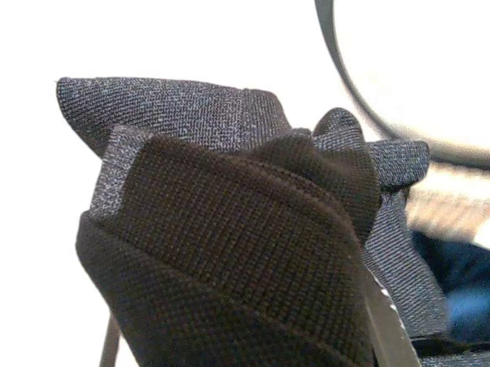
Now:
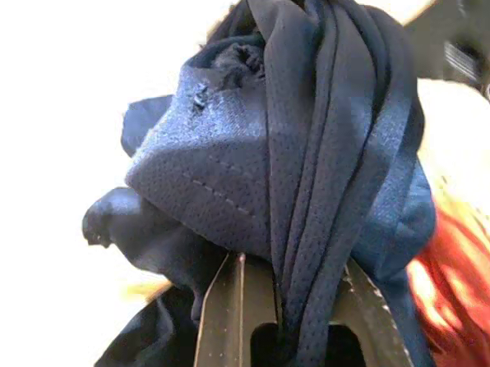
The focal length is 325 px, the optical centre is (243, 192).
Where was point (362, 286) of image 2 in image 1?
on the gripper
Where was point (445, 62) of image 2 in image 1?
out of view
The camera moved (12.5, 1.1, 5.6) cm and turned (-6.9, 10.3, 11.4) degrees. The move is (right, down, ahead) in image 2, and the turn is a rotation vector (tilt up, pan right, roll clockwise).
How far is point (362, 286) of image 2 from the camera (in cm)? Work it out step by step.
In image 1: it moves with the camera, so can't triangulate
Depth ~ 7.8 cm
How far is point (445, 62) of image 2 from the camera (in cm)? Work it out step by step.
In image 1: out of view, so can't triangulate
Depth ~ 21.8 cm
